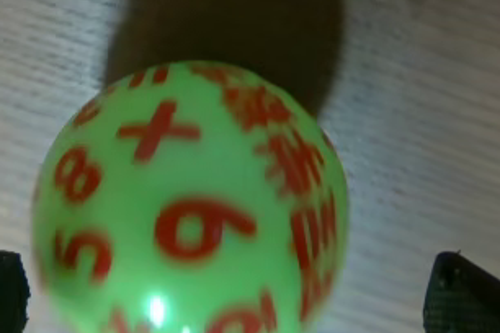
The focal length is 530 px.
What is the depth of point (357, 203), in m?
0.152
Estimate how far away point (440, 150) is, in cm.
14.0
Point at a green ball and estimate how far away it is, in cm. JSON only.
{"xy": [188, 214], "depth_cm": 8.2}
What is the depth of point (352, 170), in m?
0.146
